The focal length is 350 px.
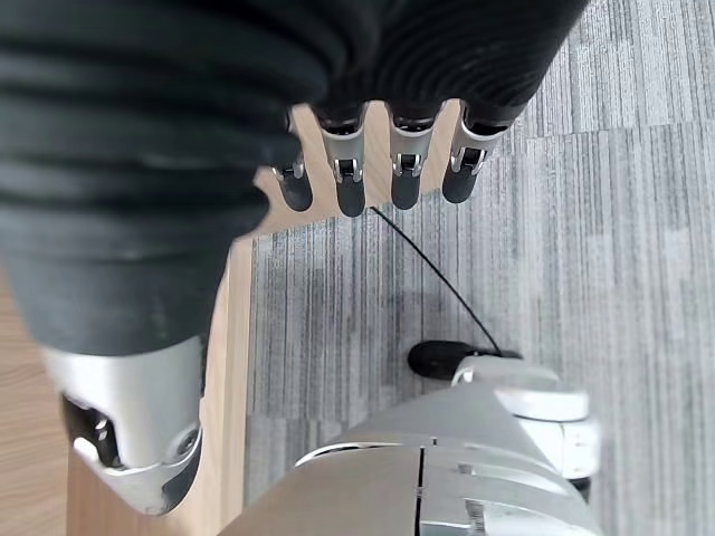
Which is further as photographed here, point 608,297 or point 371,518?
point 608,297

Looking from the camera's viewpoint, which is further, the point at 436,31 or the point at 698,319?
the point at 698,319

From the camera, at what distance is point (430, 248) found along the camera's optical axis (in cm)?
55.2

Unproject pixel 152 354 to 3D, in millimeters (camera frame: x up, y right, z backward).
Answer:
(-12, -33, -62)

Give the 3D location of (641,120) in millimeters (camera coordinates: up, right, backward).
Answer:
(235, 429, -493)

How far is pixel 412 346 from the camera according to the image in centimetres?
54.7

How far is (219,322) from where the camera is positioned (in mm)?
582

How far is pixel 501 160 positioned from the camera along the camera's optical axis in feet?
1.757

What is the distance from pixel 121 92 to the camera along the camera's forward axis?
0.045m

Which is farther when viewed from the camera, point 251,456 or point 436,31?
point 251,456

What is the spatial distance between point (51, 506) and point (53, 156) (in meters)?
0.776

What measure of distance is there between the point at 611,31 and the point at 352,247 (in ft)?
1.629

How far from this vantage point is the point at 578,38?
0.520 metres

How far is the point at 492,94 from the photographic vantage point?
80 millimetres

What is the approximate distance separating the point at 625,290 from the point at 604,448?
0.703ft

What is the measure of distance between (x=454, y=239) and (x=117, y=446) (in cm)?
53.2

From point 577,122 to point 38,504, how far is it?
1.010m

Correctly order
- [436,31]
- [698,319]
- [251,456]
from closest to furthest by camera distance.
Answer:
[436,31], [698,319], [251,456]

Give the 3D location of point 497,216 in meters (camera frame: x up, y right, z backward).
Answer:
(0.105, 0.239, -0.531)

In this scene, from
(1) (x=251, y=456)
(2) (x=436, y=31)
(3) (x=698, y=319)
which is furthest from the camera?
(1) (x=251, y=456)

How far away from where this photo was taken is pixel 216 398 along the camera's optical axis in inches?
22.32

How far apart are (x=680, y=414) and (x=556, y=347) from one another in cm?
16.7

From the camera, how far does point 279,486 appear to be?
0.097 meters
